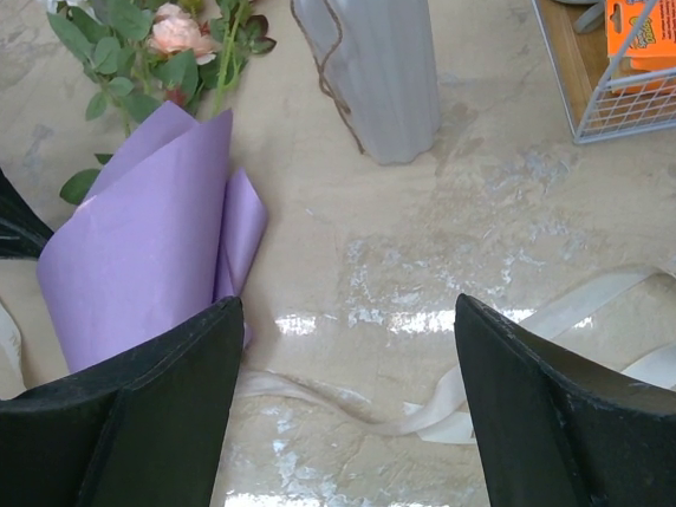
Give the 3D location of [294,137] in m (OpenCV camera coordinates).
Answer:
(-0.042, -0.113, 0.453)

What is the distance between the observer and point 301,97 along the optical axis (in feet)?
1.521

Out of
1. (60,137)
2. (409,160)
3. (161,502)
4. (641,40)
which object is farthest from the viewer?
(60,137)

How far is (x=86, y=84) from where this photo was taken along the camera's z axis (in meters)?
0.547

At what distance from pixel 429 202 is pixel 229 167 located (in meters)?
0.201

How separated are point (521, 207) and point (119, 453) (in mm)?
365

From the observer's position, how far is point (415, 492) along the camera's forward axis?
34.4 centimetres

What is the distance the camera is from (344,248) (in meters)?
0.410

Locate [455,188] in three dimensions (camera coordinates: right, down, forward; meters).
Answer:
(0.101, -0.056, 0.398)

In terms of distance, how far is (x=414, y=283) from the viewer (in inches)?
15.18

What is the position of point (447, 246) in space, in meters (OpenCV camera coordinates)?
(0.091, -0.006, 0.387)

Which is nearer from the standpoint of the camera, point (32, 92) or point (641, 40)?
point (641, 40)

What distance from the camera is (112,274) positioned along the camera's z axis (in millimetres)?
374

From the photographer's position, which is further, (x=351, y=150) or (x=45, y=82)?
(x=45, y=82)

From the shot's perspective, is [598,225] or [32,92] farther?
[32,92]

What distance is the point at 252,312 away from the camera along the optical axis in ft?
1.366

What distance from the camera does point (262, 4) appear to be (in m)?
0.509

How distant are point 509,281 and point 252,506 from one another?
272 mm

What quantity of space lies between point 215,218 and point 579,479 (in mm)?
364

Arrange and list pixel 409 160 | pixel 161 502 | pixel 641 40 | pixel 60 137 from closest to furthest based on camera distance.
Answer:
1. pixel 161 502
2. pixel 641 40
3. pixel 409 160
4. pixel 60 137

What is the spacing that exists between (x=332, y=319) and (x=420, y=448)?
122 millimetres

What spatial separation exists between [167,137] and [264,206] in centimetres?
10.3

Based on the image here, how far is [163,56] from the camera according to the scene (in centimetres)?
45.3
